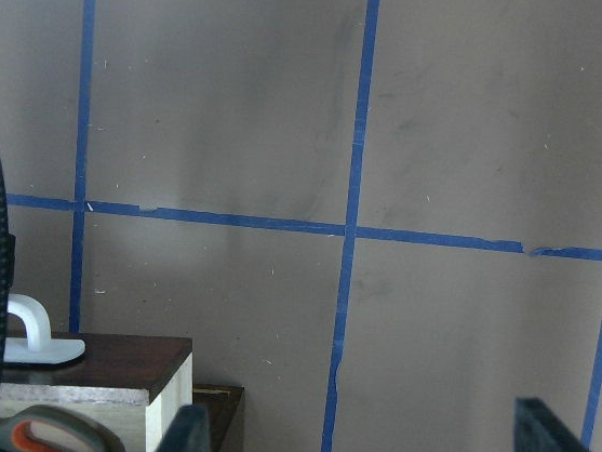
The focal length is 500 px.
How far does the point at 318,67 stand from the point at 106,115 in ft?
0.625

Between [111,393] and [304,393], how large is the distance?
22.7 centimetres

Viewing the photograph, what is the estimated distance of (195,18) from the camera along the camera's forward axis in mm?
435

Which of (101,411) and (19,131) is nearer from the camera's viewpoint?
(101,411)

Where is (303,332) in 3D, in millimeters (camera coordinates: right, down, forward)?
(2, 98, 460)

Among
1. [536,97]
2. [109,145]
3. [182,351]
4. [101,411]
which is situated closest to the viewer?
[101,411]

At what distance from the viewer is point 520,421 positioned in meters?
0.138

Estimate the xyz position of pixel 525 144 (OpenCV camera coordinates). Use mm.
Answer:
(195, -71, 429)

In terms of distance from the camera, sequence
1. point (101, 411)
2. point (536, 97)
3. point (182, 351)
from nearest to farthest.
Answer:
point (101, 411) < point (182, 351) < point (536, 97)

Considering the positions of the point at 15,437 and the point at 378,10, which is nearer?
the point at 15,437

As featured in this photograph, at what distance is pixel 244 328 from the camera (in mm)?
463

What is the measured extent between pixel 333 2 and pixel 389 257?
22.5cm

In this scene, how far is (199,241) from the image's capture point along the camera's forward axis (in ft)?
1.497

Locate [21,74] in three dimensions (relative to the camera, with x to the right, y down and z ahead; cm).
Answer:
(-24.6, -13.3, 44.9)

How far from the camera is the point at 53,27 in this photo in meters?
0.443

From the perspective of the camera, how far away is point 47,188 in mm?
459

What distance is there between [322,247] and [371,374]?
127mm

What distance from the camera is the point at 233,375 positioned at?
18.43 inches

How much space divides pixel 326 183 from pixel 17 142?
27.8 cm

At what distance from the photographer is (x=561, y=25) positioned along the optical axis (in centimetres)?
41.6

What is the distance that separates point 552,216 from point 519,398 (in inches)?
6.67

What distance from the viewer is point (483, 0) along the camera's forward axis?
41.8 centimetres
